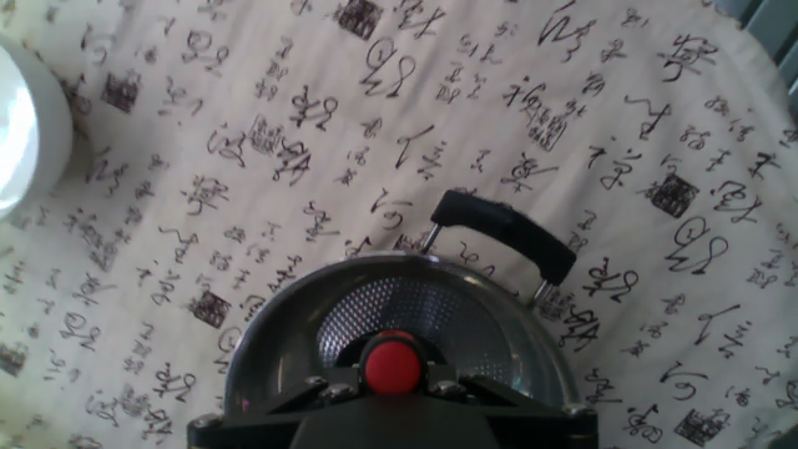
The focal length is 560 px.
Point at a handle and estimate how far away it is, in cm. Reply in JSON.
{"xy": [466, 211], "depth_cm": 39.5}
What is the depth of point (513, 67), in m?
0.476
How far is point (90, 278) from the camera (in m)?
0.561
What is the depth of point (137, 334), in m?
0.566
